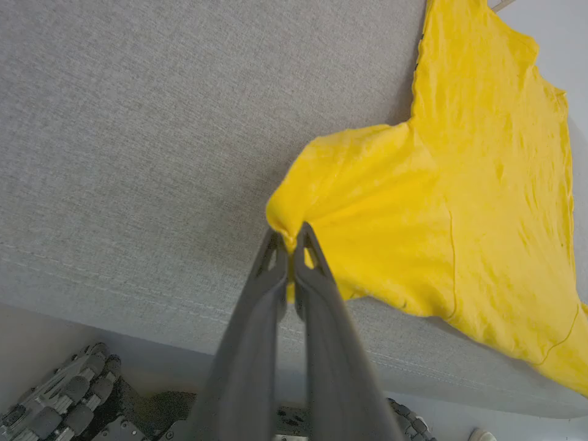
distance from camera to the table at (73, 153): 14 cm
the spot at pixel (558, 20) observed depth: 94 cm
range the table at (73, 153) to the garment at (477, 202): 31 cm
